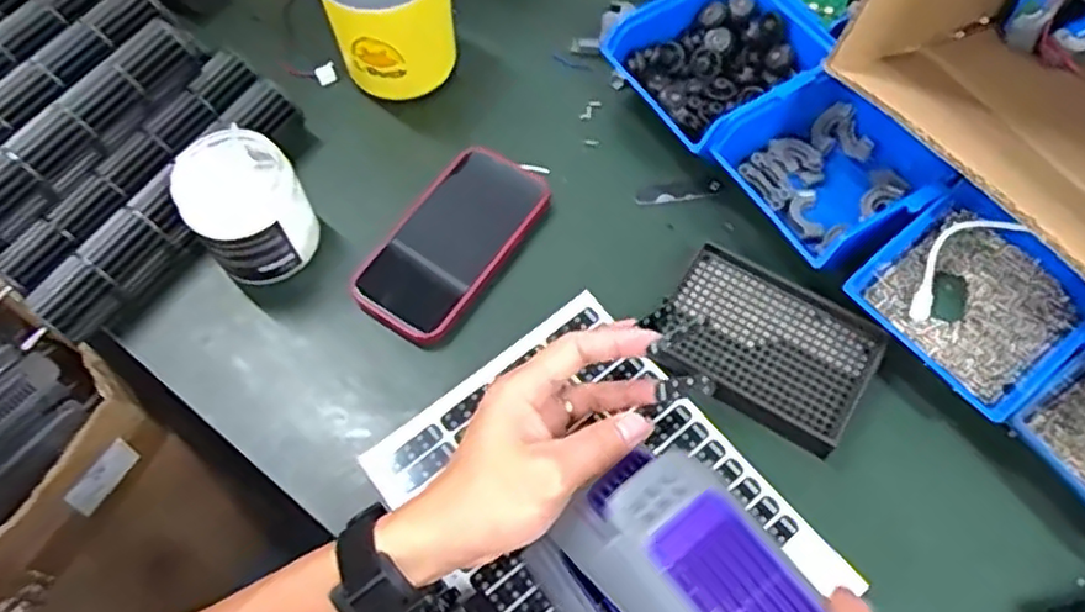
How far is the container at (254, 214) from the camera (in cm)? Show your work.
Edge pixels: (195, 139), (303, 269)
Actual size ≈ 11.4 cm
Apparent size = √((303 - 195)² + (269 - 139)²) = 169 px
Focal length ≈ 790 px
Distance = focal length · actual size / apparent size = 790 · 11.4 / 169 = 53.3 cm
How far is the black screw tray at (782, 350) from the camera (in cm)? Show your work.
Edge pixels: (669, 296), (860, 399)
Actual size ≈ 13.9 cm
Apparent size = √((860 - 669)² + (399 - 296)²) = 217 px
Distance = focal length · actual size / apparent size = 790 · 13.9 / 217 = 50.6 cm
